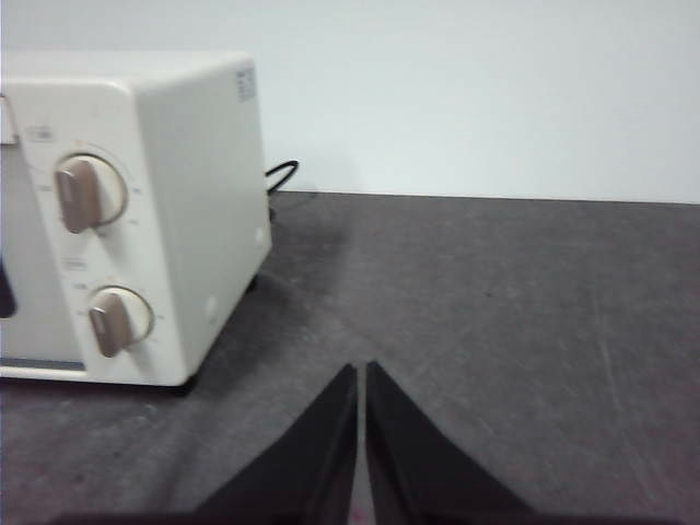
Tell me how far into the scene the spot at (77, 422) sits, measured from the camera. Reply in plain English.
The estimated depth of the spot at (77, 422) from the camera is 31.3 centimetres.
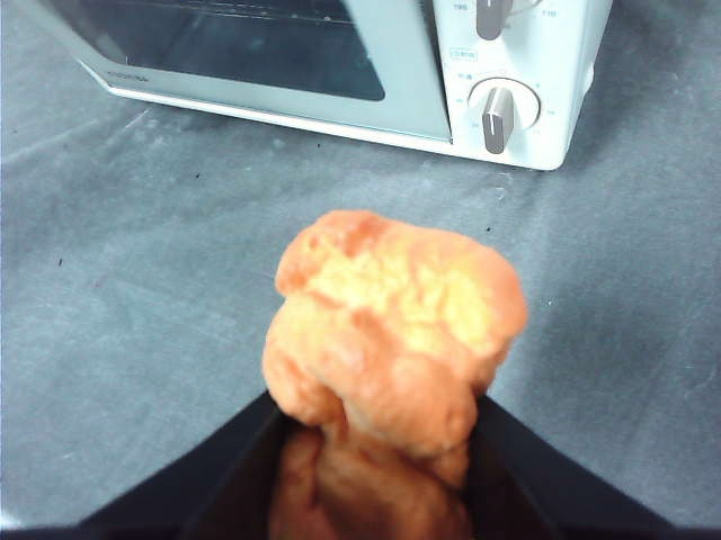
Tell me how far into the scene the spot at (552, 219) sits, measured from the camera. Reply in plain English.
The estimated depth of the spot at (552, 219) from the camera is 31.5 centimetres.
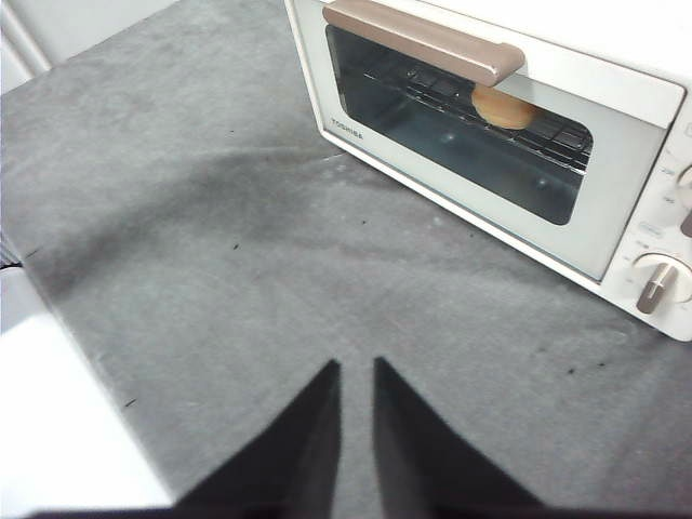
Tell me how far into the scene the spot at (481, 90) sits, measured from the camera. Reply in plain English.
The estimated depth of the spot at (481, 90) from the camera is 35.5 centimetres.
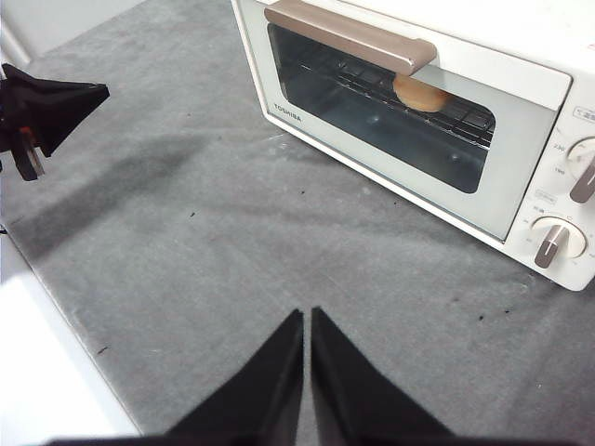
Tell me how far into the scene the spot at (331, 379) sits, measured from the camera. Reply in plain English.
The estimated depth of the spot at (331, 379) from the camera is 8.3 centimetres.
